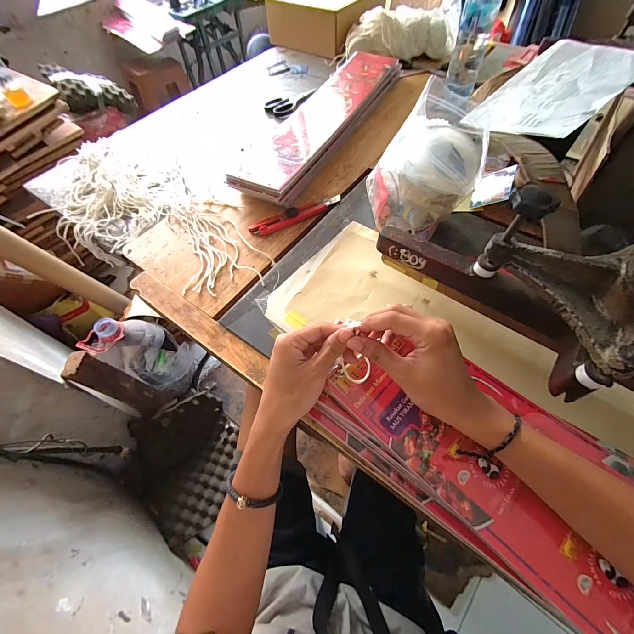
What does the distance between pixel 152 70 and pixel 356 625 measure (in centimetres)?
280.9

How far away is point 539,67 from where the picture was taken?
1.523 ft

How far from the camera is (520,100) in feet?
1.435

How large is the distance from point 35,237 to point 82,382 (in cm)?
73.1

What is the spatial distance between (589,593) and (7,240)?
4.687 ft

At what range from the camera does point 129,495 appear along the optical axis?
98.9cm

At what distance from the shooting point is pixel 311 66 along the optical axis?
87.5cm

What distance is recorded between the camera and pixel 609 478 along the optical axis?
229 mm

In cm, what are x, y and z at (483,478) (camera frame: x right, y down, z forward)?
(15.4, 15.0, 28.3)

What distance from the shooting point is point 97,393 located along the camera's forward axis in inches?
34.39

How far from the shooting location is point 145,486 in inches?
39.51

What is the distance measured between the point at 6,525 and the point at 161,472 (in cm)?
47.2

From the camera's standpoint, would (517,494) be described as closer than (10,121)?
Yes

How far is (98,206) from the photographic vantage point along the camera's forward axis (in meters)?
0.558

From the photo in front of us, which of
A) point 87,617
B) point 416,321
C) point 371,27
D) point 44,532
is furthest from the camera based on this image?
point 371,27

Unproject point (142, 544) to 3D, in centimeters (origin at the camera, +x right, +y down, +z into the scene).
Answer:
(-50.0, 64.9, 87.4)

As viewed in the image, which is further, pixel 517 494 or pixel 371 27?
pixel 371 27

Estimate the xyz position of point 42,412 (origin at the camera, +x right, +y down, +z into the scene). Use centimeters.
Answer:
(-67.6, 23.5, 75.4)

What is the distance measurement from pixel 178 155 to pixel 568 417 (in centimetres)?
82.6

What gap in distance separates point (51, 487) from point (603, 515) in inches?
41.19

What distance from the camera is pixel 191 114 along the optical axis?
749 mm

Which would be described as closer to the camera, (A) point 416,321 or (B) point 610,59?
(A) point 416,321

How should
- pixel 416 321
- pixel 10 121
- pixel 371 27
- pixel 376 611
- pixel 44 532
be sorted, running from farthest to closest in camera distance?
pixel 10 121 → pixel 371 27 → pixel 44 532 → pixel 376 611 → pixel 416 321
